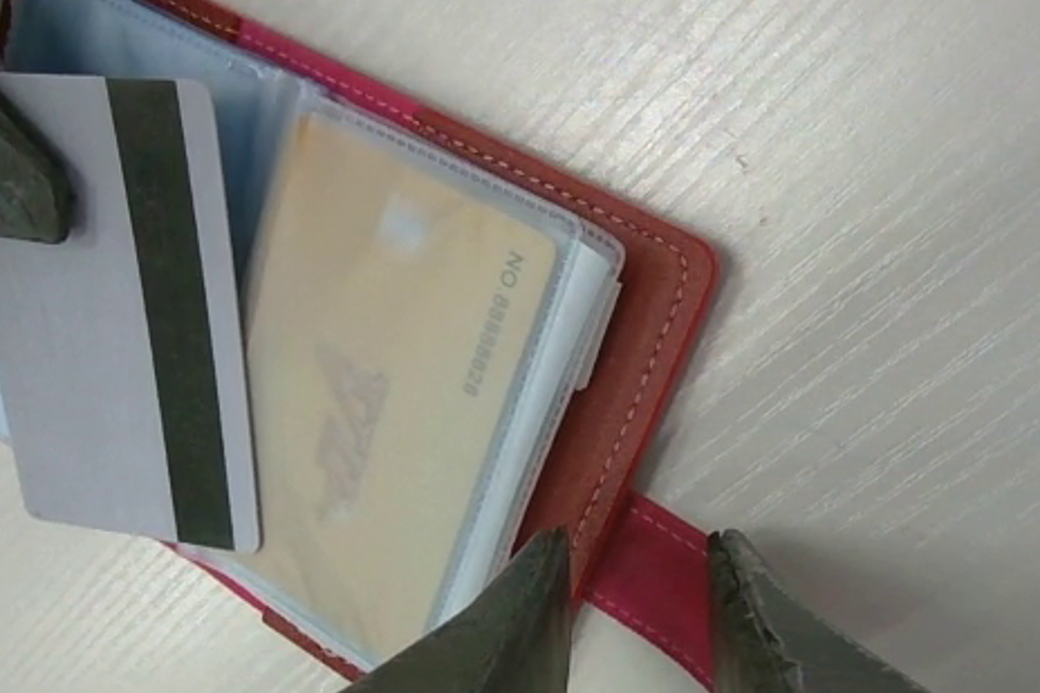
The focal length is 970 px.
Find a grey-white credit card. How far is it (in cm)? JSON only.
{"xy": [115, 324], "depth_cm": 17.8}
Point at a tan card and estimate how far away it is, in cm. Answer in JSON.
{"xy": [397, 268], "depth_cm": 15.8}
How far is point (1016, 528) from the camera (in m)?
0.14
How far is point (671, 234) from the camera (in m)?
0.15
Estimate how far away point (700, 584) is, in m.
0.15
